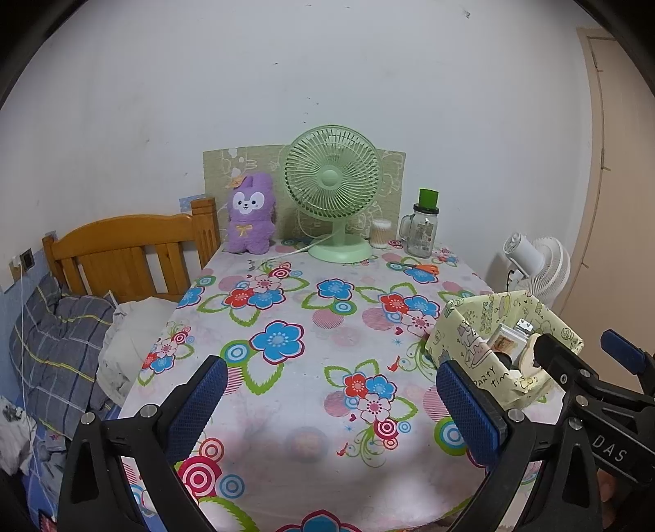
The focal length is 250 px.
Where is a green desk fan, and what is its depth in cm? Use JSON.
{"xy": [333, 167], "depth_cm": 46.3}
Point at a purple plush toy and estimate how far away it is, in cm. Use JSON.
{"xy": [251, 202], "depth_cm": 60.8}
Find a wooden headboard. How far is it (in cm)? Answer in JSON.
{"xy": [114, 252], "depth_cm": 64.8}
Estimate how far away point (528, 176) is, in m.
0.683
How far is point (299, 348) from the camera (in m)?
0.361
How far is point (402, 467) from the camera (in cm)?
20.4
